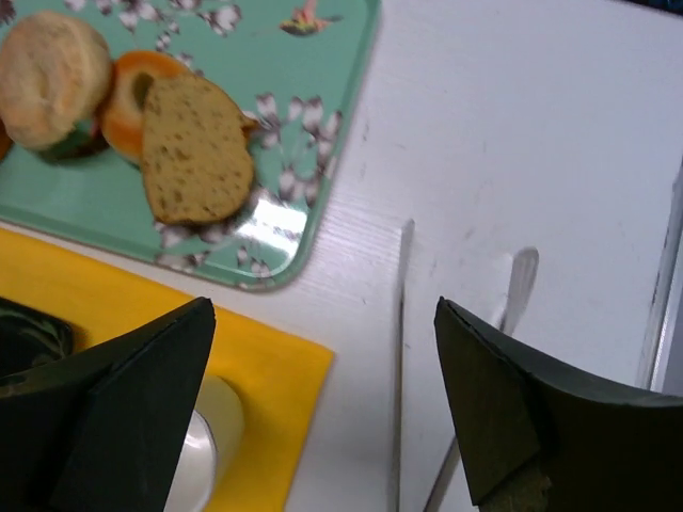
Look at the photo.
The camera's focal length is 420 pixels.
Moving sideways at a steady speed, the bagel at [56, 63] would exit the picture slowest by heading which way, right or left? right
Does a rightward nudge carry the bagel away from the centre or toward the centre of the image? toward the centre
